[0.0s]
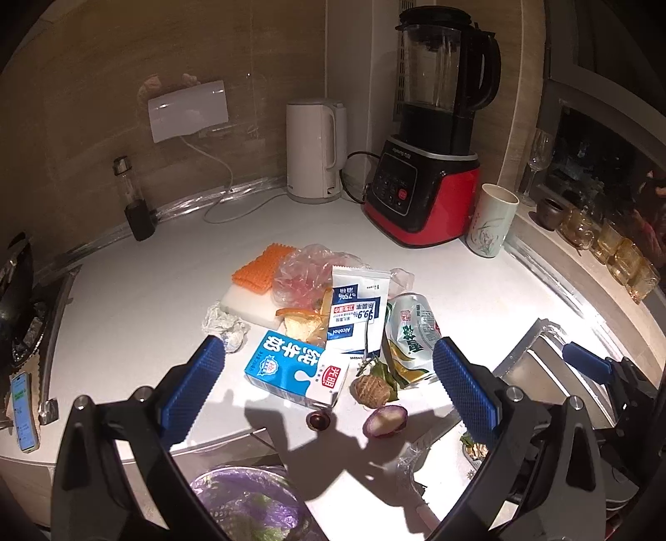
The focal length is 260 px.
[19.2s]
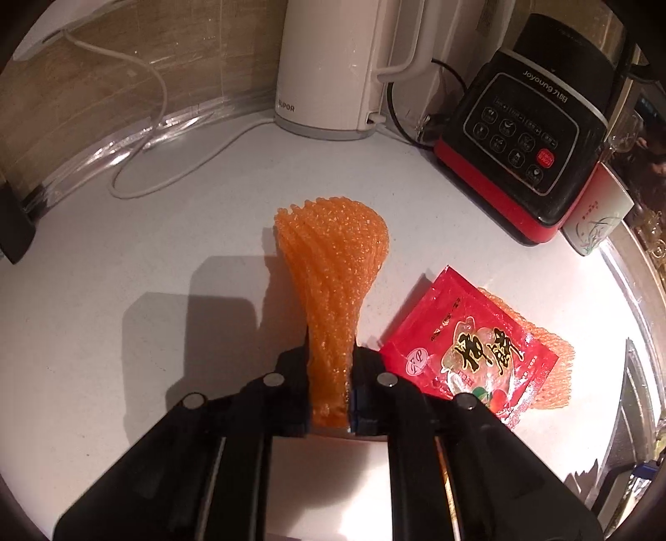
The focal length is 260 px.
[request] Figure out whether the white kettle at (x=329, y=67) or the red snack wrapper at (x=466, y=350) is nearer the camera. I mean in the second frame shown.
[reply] The red snack wrapper
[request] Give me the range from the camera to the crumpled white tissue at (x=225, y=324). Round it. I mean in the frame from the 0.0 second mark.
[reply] 29cm
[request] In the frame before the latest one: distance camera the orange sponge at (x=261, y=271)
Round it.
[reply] 39cm
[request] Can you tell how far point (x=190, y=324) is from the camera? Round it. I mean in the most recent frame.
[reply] 15cm
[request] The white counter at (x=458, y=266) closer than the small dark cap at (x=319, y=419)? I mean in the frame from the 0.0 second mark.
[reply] No
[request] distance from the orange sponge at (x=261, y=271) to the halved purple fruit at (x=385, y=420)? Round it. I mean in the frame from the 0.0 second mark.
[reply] 28cm
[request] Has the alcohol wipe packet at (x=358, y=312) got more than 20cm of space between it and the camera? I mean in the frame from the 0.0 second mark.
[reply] Yes
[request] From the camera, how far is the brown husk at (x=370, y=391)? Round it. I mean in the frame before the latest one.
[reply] 26cm
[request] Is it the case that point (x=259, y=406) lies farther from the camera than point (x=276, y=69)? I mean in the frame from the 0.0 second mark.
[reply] No
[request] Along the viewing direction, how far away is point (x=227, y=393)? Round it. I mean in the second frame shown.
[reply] 13cm
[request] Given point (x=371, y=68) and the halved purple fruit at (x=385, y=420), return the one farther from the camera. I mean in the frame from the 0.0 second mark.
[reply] Point (x=371, y=68)
